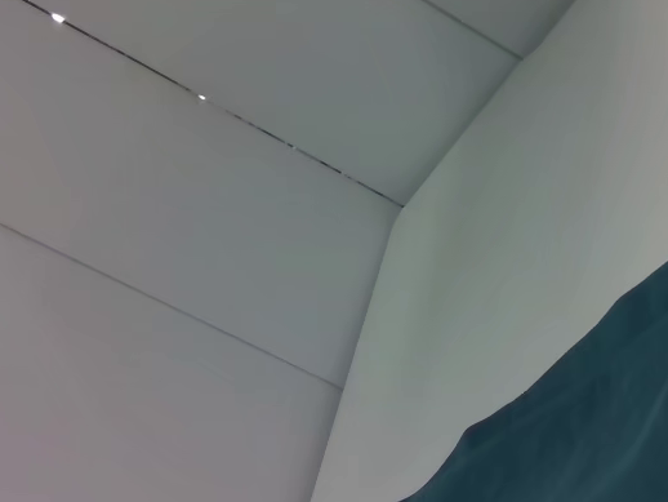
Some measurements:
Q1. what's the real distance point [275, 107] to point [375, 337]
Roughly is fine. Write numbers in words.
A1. Forty-three centimetres.

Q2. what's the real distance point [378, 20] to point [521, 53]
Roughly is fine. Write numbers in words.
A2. Twenty-one centimetres.

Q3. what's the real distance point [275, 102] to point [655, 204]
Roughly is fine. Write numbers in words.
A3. Eighty-two centimetres.

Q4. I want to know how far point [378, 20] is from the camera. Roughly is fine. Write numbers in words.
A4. One hundred twelve centimetres.

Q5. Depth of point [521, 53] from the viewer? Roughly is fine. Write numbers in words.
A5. One hundred nine centimetres.

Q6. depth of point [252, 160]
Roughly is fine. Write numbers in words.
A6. One hundred thirty-one centimetres.

